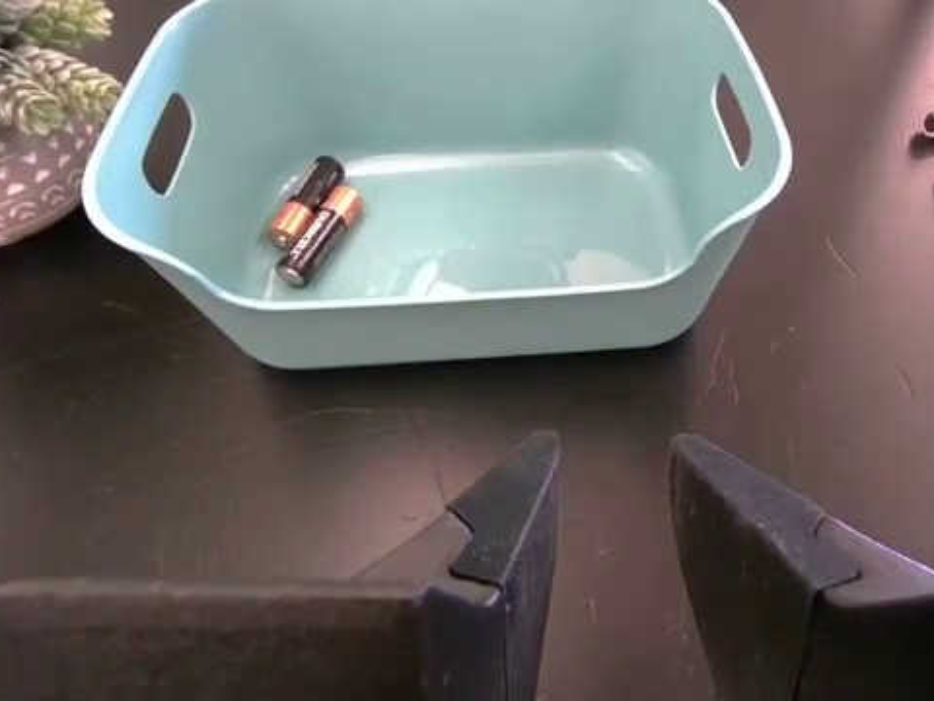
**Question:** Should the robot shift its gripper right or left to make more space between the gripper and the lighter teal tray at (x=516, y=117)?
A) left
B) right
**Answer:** B

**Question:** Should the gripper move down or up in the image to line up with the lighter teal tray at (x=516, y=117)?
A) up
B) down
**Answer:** A

